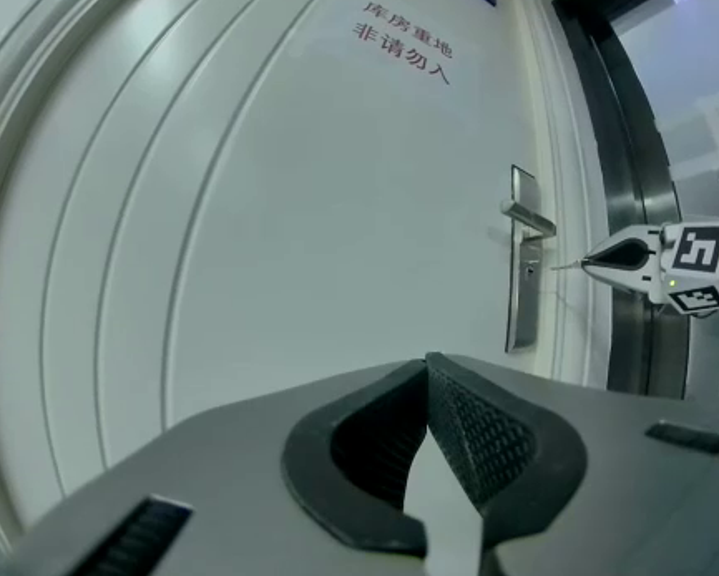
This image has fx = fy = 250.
Question: Next: the point at <231, 163> or the point at <399, 65>, which is closer to the camera?
Answer: The point at <231, 163>.

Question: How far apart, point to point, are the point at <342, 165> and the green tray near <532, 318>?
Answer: I don't see a green tray.

Question: Which has the larger depth value, the point at <233, 191> or the point at <367, 214>?
Answer: The point at <367, 214>.

